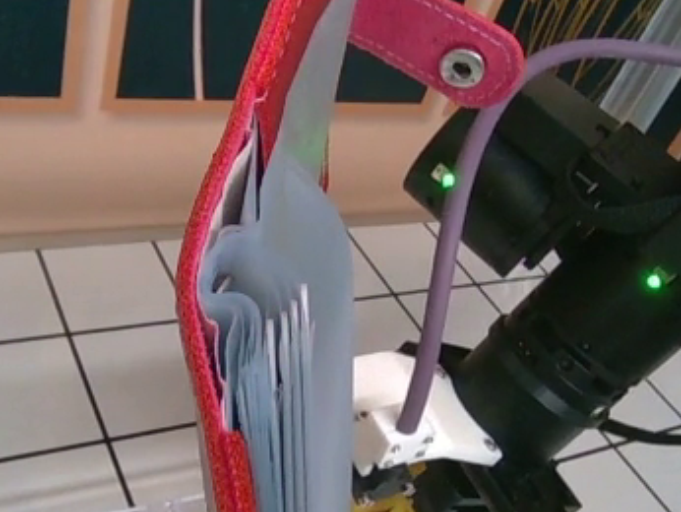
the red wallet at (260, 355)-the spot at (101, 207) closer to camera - the red wallet at (260, 355)
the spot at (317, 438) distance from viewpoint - 8.1 centimeters
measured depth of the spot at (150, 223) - 69.8 centimeters
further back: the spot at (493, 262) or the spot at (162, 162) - the spot at (162, 162)
